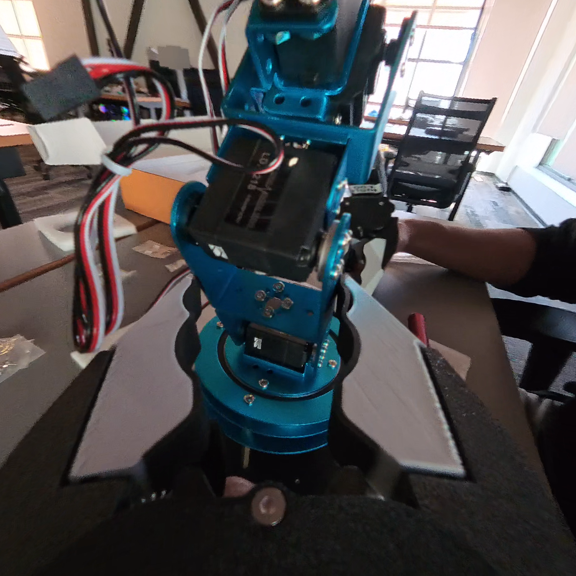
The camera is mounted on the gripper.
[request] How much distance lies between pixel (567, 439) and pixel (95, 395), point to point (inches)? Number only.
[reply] 18.6
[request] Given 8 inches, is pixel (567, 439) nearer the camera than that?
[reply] nope
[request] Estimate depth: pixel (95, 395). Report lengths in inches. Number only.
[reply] 2.8
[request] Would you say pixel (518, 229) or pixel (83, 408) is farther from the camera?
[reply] pixel (518, 229)
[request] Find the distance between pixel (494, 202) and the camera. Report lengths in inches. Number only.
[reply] 161.2
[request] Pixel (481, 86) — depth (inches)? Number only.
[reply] 203.3
